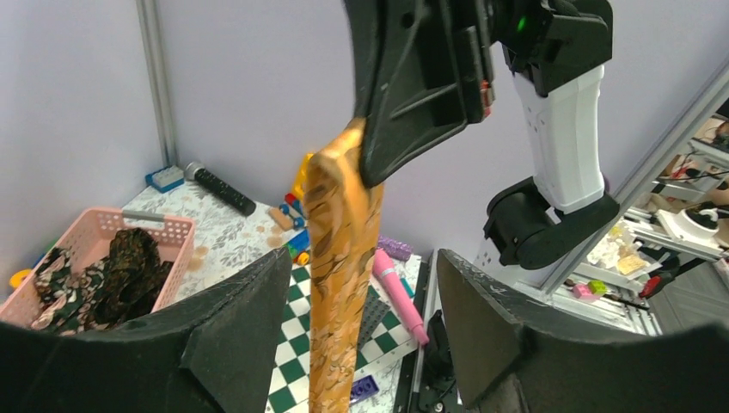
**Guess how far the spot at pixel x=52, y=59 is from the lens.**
0.599 m

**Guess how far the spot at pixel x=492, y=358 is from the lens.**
0.084 m

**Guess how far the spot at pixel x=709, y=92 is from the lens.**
0.594 m

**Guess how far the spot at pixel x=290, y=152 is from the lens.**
0.889 m

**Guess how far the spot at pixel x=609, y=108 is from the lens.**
0.662 m

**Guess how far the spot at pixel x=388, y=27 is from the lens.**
0.177 m

